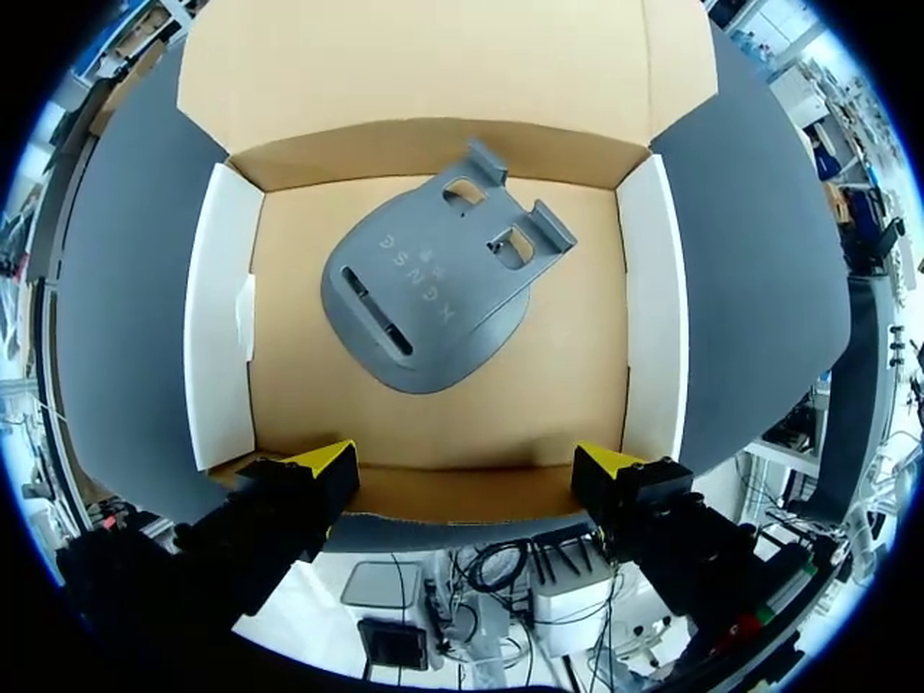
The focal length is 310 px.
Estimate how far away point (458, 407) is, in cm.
12.3
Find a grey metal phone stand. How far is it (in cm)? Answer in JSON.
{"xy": [430, 283], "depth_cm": 10.6}
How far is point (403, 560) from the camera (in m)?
0.76
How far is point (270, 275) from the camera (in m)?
0.12
